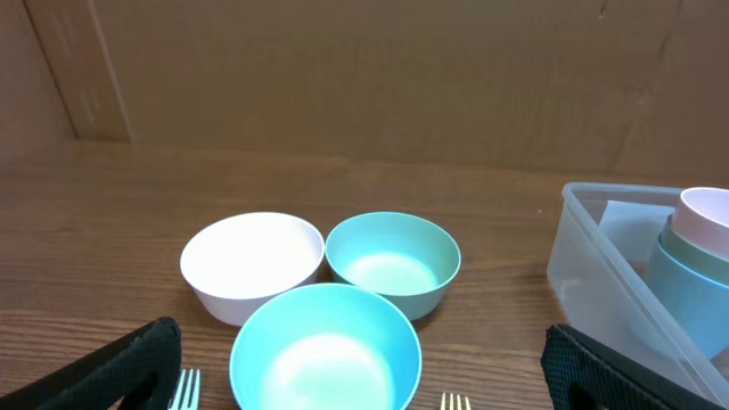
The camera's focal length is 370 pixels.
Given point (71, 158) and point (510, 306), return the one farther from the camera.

point (71, 158)

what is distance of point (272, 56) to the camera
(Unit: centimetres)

54.9 cm

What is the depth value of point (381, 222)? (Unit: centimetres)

37.9 cm

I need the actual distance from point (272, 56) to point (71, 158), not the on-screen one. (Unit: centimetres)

35.8 cm

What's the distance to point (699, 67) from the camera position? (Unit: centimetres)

51.9 cm

